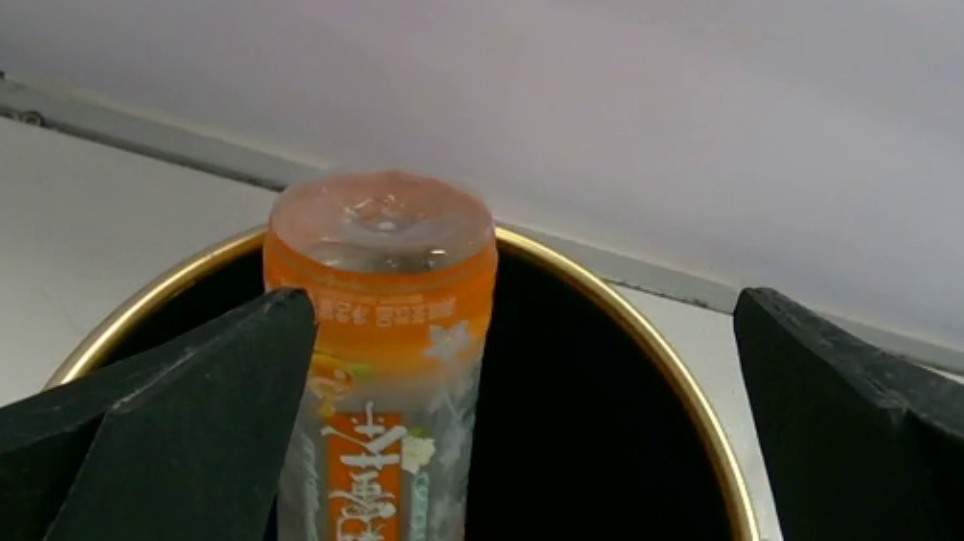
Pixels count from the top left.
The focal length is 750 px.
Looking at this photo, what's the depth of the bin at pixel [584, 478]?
30.0 cm

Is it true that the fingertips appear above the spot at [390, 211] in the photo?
no

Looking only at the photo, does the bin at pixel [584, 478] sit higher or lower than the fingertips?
lower

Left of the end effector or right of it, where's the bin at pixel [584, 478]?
right

